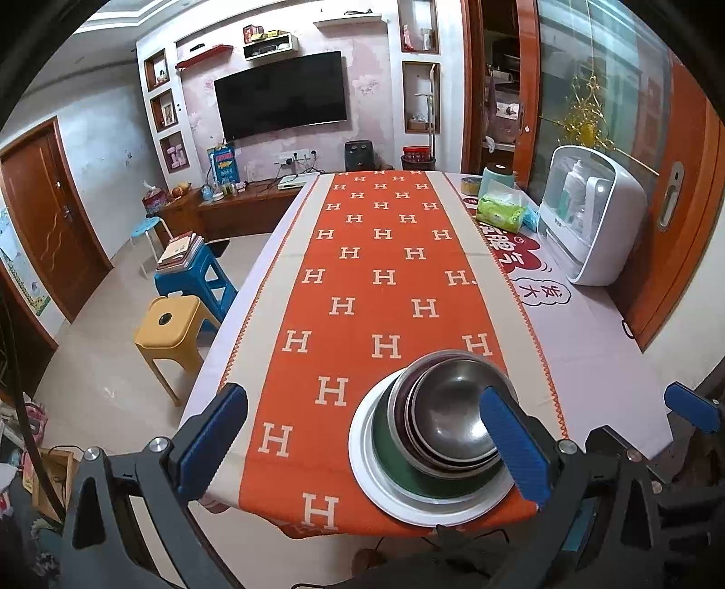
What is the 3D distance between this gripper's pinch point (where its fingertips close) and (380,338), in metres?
0.323

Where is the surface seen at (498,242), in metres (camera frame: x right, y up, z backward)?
(0.350, 0.163, -0.638)

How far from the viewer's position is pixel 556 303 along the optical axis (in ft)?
1.555

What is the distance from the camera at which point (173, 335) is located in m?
0.884

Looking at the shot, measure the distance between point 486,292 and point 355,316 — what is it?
260mm

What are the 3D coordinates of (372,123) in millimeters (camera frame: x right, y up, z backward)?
(93, 1478, -1907)

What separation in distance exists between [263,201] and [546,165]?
1.993 m

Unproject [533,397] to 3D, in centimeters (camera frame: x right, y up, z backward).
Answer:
(25.5, -13.4, -34.2)

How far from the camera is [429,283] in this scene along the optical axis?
0.538m

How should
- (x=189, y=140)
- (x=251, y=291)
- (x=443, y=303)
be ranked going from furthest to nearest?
(x=189, y=140) → (x=251, y=291) → (x=443, y=303)

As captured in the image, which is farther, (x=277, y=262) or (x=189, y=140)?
(x=189, y=140)

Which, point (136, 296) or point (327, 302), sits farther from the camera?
point (136, 296)

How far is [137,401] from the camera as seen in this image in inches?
45.69

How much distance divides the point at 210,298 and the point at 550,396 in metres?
1.422

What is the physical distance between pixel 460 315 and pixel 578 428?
288mm

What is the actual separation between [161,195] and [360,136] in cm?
183.7

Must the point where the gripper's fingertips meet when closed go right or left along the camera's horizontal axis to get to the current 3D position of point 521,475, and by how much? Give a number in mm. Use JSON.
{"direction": "right", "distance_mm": 53}

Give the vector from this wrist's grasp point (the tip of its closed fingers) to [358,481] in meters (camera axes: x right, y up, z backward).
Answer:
(-0.003, -0.165, -0.143)

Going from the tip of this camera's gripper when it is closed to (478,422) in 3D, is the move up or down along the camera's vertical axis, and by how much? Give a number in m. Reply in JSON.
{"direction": "down", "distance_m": 0.084}

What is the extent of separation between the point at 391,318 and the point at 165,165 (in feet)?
9.404

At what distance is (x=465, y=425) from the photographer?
0.252 metres

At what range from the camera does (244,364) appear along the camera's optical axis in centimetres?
42.7

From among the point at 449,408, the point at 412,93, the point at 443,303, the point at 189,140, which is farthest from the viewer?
the point at 189,140

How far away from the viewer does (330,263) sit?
60.7 centimetres

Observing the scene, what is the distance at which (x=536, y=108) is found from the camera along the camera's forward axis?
660 mm

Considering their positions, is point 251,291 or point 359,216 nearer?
point 251,291

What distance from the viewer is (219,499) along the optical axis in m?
0.270
